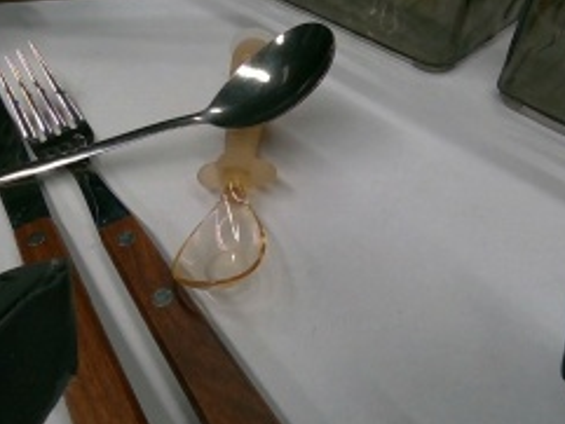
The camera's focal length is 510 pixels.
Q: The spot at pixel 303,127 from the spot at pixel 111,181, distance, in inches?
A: 3.0 inches
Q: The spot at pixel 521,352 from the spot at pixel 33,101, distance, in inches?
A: 8.2 inches
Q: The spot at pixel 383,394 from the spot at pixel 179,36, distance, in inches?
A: 7.6 inches
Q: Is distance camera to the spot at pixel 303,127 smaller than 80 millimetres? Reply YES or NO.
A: NO
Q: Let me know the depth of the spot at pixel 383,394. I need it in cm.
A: 12.9 centimetres
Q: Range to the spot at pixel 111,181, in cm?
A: 18.5 centimetres
